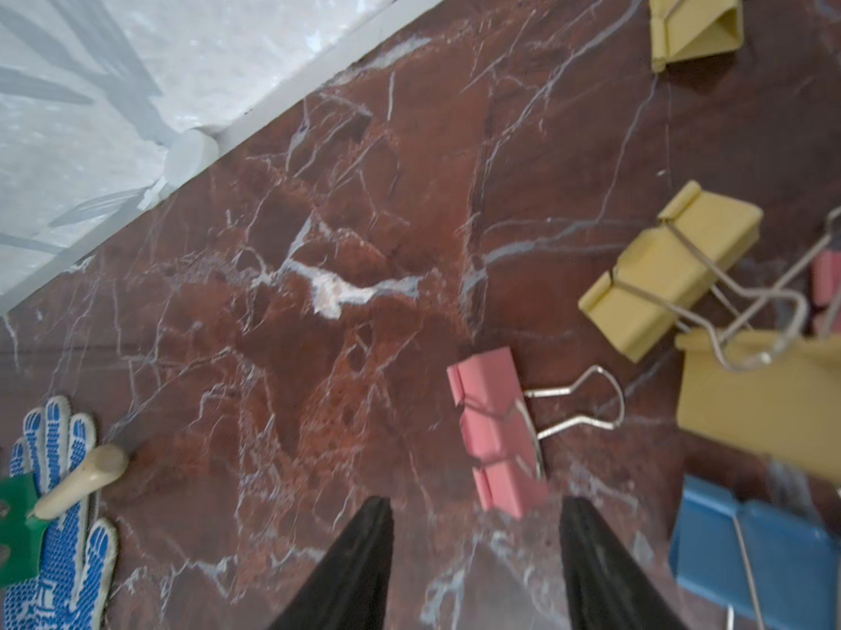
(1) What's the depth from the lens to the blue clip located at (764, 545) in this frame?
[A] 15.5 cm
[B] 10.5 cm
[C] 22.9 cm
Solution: B
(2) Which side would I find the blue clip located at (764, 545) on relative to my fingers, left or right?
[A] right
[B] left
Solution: A
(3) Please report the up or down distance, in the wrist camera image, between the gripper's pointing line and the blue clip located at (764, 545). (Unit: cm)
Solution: Down by 1.7 cm.
